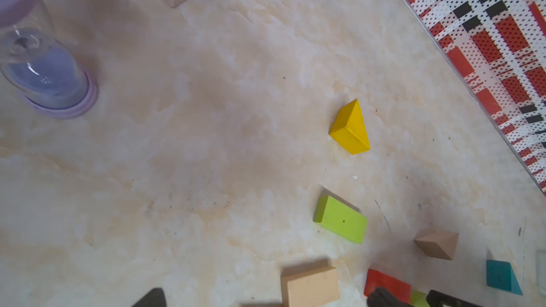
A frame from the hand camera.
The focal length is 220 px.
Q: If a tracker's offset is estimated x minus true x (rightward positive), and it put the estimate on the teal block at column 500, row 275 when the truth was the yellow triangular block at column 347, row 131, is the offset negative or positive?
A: positive
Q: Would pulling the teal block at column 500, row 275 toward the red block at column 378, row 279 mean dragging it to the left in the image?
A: yes
